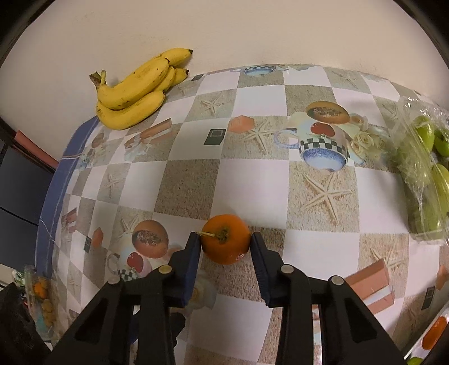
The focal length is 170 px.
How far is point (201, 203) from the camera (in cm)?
15.9
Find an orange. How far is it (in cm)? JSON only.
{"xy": [226, 242], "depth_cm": 10.7}
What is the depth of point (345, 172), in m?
0.126
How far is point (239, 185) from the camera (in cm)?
15.3
